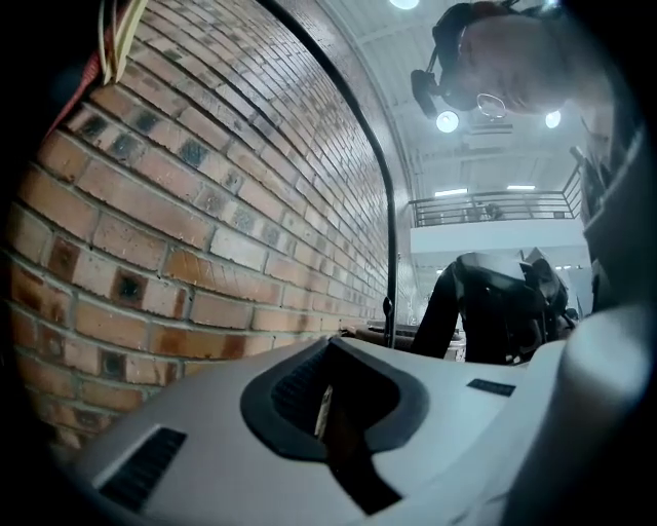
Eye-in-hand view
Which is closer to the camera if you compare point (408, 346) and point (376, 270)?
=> Point (408, 346)
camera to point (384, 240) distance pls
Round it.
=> Roughly 1.24 metres
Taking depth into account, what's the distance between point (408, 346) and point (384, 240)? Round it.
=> Roughly 0.96 metres
